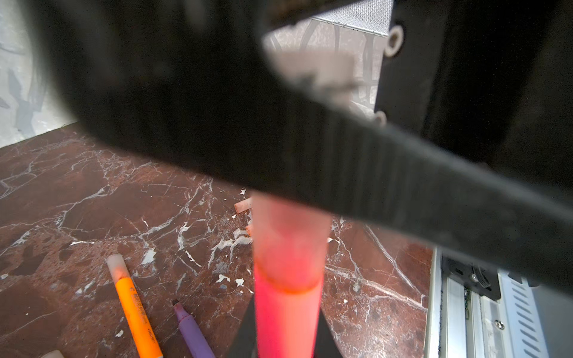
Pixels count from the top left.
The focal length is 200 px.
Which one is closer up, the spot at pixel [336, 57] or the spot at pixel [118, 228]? spot at pixel [118, 228]
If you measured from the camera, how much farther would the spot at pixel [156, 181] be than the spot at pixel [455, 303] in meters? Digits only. 0.079
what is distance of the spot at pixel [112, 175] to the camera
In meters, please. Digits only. 0.345
